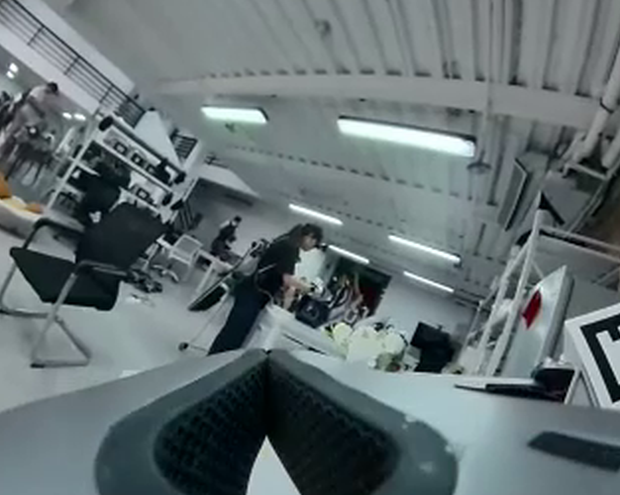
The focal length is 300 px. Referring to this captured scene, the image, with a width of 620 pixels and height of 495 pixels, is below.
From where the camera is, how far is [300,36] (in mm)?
2243

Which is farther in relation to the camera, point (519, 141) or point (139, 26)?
point (139, 26)

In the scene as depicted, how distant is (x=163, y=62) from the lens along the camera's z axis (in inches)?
133.44

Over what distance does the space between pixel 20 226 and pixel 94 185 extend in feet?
4.275

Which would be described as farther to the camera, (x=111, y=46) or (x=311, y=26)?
(x=111, y=46)

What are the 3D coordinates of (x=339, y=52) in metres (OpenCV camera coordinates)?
(0.301, -1.665, 2.276)

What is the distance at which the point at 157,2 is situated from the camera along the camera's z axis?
2.253 meters

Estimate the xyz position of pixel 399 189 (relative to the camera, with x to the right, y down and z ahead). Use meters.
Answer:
(1.278, -0.808, 4.205)

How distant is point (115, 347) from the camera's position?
187.6cm

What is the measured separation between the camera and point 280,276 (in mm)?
2361

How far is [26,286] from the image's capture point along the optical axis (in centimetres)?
166.0

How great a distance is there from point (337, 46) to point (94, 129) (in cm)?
340.0

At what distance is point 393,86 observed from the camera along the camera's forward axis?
2.267 meters

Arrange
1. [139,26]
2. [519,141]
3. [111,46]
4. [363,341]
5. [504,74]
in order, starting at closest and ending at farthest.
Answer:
[363,341], [504,74], [519,141], [139,26], [111,46]

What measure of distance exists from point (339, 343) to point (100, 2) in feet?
14.855

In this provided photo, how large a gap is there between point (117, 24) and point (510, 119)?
4.596 m

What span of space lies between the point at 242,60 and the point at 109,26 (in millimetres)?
2157

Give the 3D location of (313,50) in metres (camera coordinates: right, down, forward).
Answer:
(0.080, -1.756, 2.356)

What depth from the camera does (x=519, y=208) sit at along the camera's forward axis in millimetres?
2794

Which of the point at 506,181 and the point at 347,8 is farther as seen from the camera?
the point at 506,181

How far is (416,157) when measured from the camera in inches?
132.63

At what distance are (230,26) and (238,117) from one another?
48.05 inches

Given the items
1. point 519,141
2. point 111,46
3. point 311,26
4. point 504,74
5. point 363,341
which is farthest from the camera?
point 111,46
